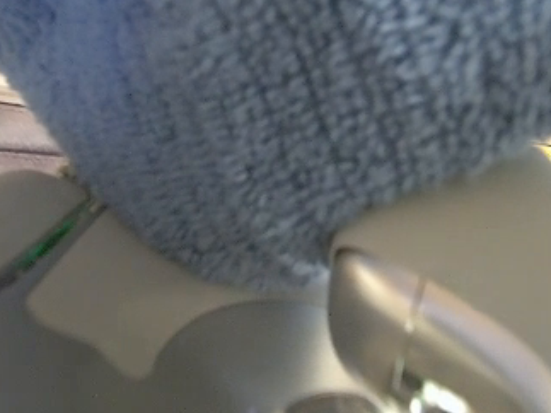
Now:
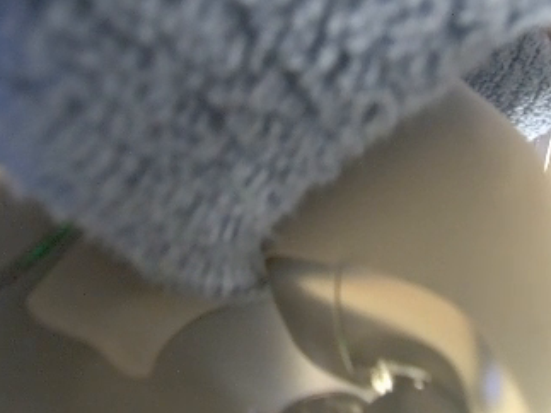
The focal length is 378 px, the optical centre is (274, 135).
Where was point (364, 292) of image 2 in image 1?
moved
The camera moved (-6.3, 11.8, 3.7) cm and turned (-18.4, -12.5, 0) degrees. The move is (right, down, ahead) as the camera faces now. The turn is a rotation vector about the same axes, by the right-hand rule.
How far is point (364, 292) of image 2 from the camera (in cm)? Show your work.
In image 1: it moved, so can't triangulate
Depth by eye ≈ 5.1 cm
